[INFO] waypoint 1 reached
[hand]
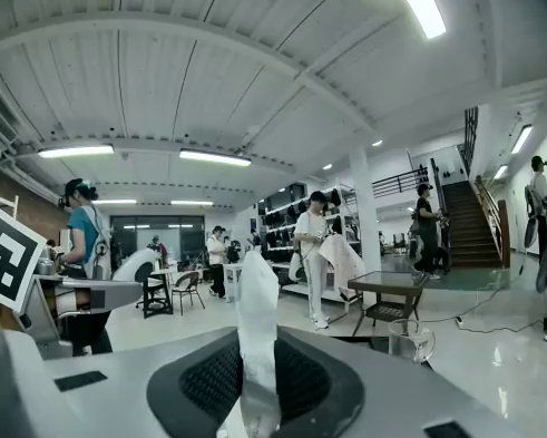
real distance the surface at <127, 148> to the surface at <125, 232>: 3.8 m
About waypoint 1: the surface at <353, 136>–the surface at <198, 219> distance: 5.2 m
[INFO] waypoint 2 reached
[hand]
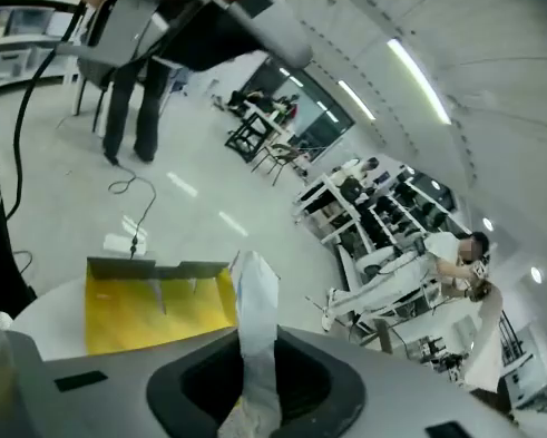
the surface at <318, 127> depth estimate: 5.1 m
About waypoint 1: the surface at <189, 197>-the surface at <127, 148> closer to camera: the surface at <127, 148>
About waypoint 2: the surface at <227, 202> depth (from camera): 1.7 m
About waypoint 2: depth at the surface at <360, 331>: 2.0 m
